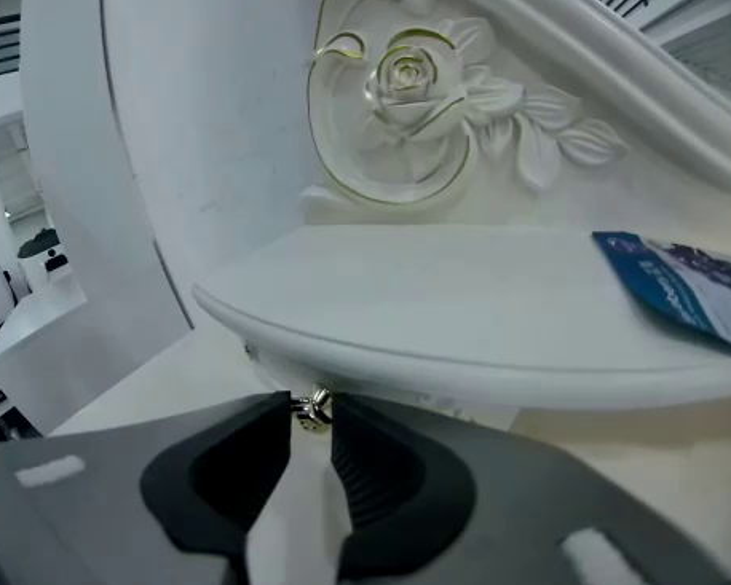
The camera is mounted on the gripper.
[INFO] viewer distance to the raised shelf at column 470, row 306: 87mm
